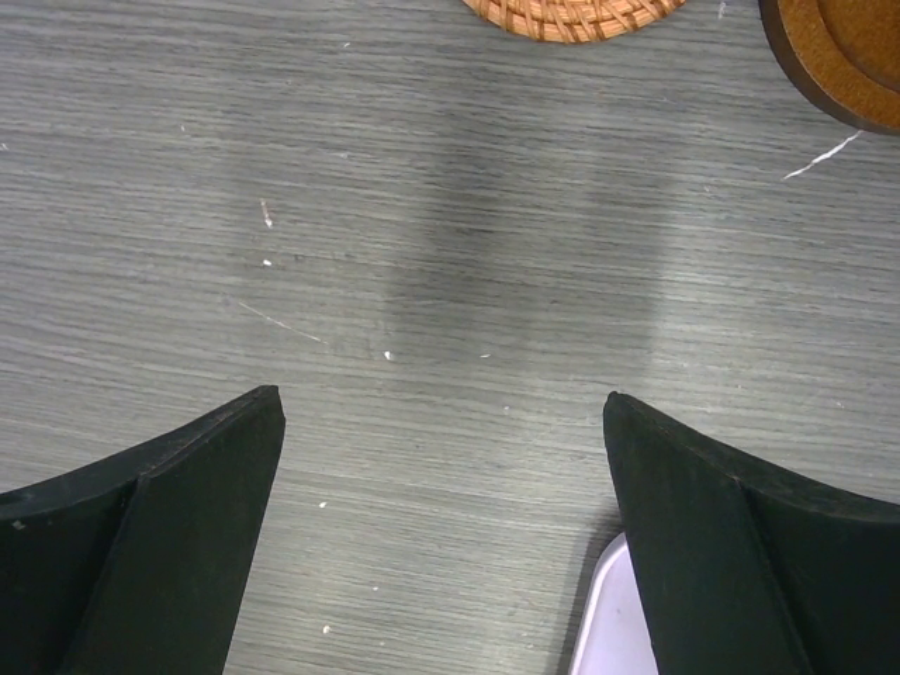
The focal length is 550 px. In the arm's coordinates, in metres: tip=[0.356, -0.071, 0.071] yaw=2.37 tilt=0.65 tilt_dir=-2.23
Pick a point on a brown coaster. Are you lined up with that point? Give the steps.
Brown coaster: pixel (836, 48)
Spot straight below the gripper: (455, 350)
Error right in the image ≈ 0.109 m
Error up in the image ≈ 0.098 m
Image right, in the arm's axes = (cos(yaw), sin(yaw)) = (cos(2.37), sin(2.37)) = (-0.717, 0.697)
Image up, in the arm's axes = (-sin(yaw), cos(yaw)) = (-0.697, -0.717)
Move = error right × image right + error up × image up = 0.109 × (-0.717, 0.697) + 0.098 × (-0.697, -0.717) = (-0.146, 0.006) m
Target = tip + move = (0.356, -0.071) + (-0.146, 0.006) = (0.210, -0.065) m
Length of the move = √((-0.146)² + 0.006²) = 0.146 m
Lined up (within 0.02 m)? 0.146 ≥ 0.02, so no
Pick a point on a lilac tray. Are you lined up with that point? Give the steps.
Lilac tray: pixel (613, 639)
Spot straight below the gripper: (455, 350)
Error right in the image ≈ 0.068 m
Error up in the image ≈ -0.123 m
Image right, in the arm's axes = (cos(yaw), sin(yaw)) = (cos(2.37), sin(2.37)) = (-0.717, 0.697)
Image up, in the arm's axes = (-sin(yaw), cos(yaw)) = (-0.697, -0.717)
Move = error right × image right + error up × image up = 0.068 × (-0.717, 0.697) + (-0.123) × (-0.697, -0.717) = (0.037, 0.136) m
Target = tip + move = (0.356, -0.071) + (0.037, 0.136) = (0.393, 0.065) m
Length of the move = √(0.037² + 0.136²) = 0.141 m
Lined up (within 0.02 m)? 0.141 ≥ 0.02, so no
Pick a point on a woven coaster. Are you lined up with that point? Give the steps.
Woven coaster: pixel (573, 21)
Spot straight below the gripper: (455, 350)
Error right in the image ≈ 0.034 m
Error up in the image ≈ 0.107 m
Image right, in the arm's axes = (cos(yaw), sin(yaw)) = (cos(2.37), sin(2.37)) = (-0.717, 0.697)
Image up, in the arm's axes = (-sin(yaw), cos(yaw)) = (-0.697, -0.717)
Move = error right × image right + error up × image up = 0.034 × (-0.717, 0.697) + 0.107 × (-0.697, -0.717) = (-0.099, -0.053) m
Target = tip + move = (0.356, -0.071) + (-0.099, -0.053) = (0.257, -0.124) m
Length of the move = √((-0.099)² + (-0.053)²) = 0.112 m
Lined up (within 0.02 m)? 0.112 ≥ 0.02, so no
